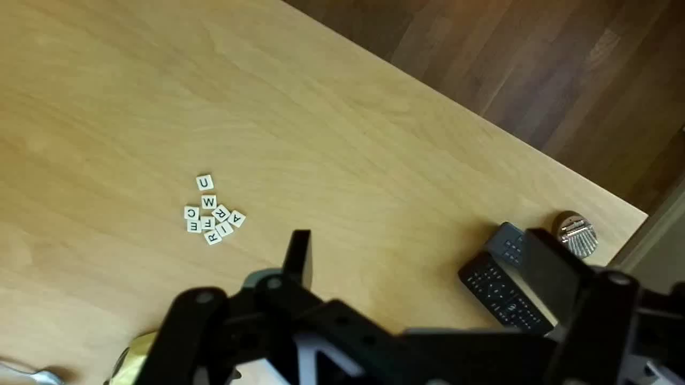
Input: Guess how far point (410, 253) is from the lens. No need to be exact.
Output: 22 in
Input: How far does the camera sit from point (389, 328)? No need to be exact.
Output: 24 in
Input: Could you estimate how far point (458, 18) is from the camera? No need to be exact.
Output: 52 in
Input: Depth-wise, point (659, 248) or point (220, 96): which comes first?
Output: Point (220, 96)
